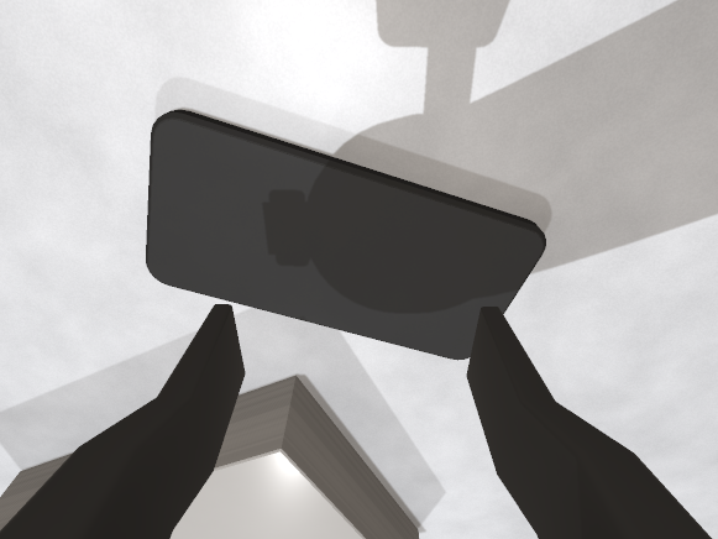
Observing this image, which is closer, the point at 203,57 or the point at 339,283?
the point at 203,57

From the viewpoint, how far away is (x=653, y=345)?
0.187 meters

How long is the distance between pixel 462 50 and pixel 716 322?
16.5cm

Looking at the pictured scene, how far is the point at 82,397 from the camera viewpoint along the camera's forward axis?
8.42 inches

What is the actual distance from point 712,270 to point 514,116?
0.361 ft

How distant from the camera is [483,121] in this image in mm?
136

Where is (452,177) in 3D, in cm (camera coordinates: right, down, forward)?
(3.5, -3.4, 14.7)

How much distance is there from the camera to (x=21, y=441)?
0.774 feet

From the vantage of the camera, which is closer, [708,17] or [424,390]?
[708,17]

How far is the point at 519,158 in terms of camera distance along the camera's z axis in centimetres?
14.3

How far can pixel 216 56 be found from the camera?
0.417 ft

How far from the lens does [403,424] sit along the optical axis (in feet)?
0.722

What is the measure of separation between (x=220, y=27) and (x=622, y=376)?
22.7 centimetres

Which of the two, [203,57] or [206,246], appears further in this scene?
[206,246]

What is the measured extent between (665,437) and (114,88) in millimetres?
307

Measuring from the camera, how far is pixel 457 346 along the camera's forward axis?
179 mm

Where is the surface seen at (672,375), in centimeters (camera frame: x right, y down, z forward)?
(15.3, 5.2, 19.7)
